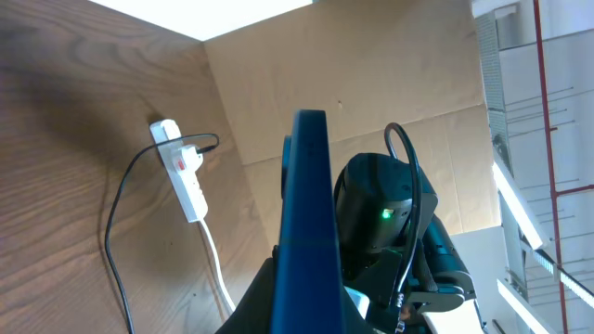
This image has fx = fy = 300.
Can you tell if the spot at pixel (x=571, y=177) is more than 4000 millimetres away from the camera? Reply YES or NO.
NO
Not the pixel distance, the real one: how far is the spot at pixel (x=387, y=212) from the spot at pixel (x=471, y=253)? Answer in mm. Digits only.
3891
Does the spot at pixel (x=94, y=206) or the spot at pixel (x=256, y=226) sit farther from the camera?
spot at pixel (x=256, y=226)
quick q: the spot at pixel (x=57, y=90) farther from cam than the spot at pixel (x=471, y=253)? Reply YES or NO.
NO
